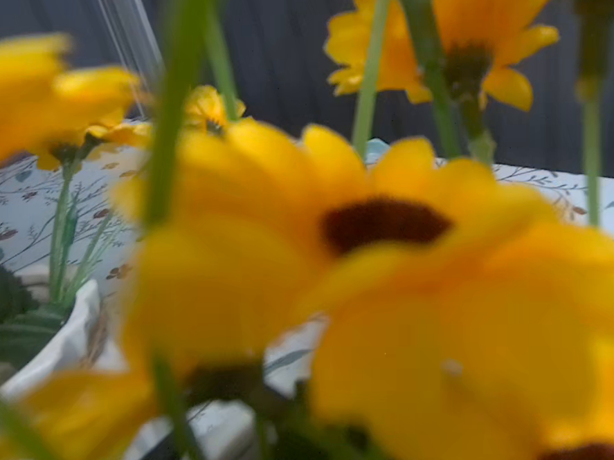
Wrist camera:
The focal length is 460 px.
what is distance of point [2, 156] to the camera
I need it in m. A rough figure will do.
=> Approx. 0.07 m.
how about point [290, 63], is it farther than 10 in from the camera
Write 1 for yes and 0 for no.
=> 1
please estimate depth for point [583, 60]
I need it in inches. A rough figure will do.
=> Approx. 3 in.
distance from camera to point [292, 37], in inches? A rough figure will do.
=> Approx. 21 in.
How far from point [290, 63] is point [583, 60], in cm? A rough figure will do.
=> Approx. 51 cm.
